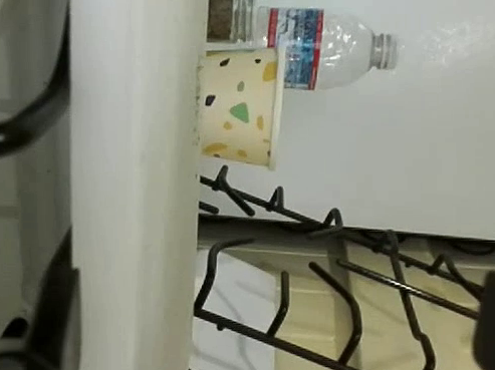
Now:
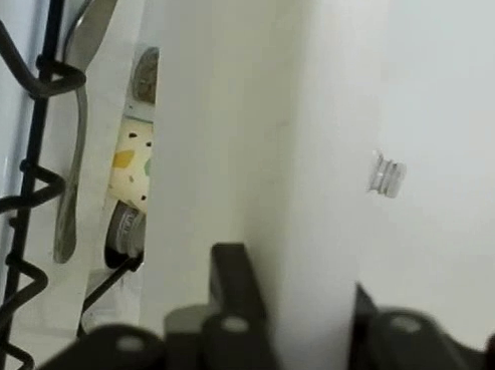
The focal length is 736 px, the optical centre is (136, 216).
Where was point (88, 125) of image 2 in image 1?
hidden
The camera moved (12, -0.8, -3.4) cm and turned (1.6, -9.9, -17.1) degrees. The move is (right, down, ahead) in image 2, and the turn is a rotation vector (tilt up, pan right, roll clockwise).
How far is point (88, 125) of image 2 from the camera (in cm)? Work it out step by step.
In image 1: hidden, so can't triangulate
Depth ≈ 43.3 cm
